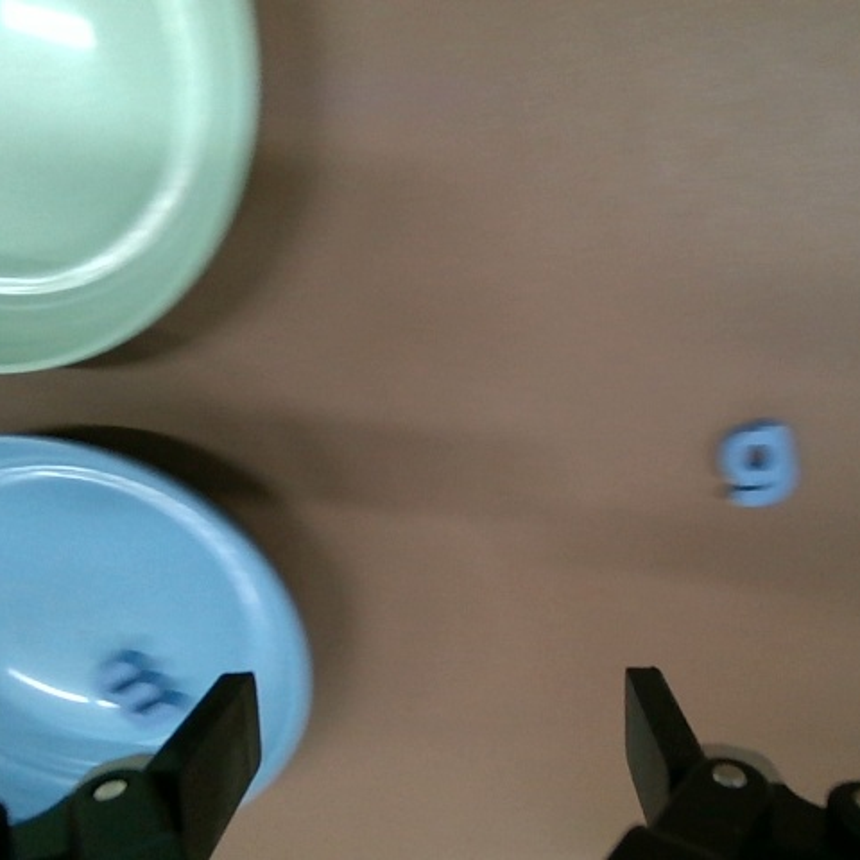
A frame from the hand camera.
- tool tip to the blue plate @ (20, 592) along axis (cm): 12
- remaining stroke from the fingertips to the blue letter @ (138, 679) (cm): 12
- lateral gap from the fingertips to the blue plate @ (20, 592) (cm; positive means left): +18
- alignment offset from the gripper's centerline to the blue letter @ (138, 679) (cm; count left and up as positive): (+14, -6)
